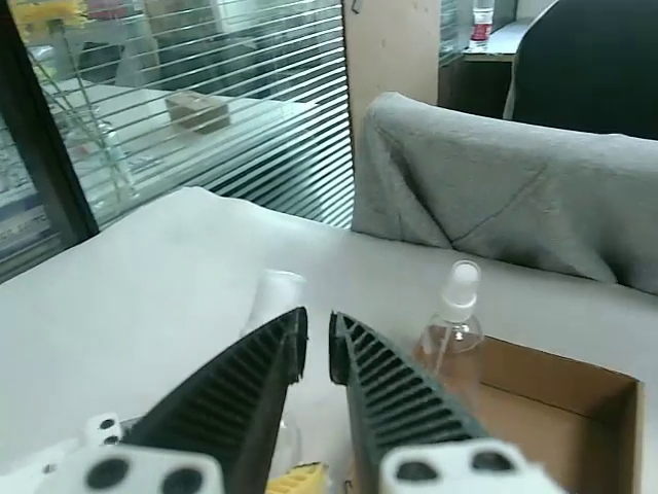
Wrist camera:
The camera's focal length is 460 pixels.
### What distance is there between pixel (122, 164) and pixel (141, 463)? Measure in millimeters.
749 mm

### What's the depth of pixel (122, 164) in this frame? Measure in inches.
28.9 in

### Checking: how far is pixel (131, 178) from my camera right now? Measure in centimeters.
75.2 cm

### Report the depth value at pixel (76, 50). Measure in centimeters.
62.4 cm

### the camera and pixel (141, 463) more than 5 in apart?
No

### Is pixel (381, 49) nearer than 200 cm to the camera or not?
Yes

